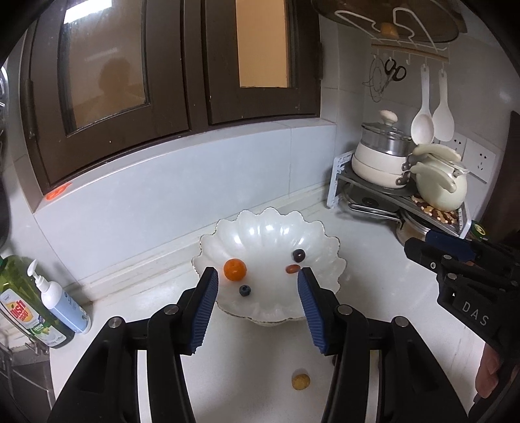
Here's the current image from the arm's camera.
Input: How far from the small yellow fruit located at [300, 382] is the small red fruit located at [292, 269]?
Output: 22.4 cm
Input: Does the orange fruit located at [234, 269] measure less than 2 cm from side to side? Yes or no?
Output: no
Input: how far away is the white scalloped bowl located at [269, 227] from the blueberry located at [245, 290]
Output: 16.9 cm
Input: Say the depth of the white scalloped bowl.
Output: 47.3 cm
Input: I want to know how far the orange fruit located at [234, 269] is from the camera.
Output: 37.5 cm
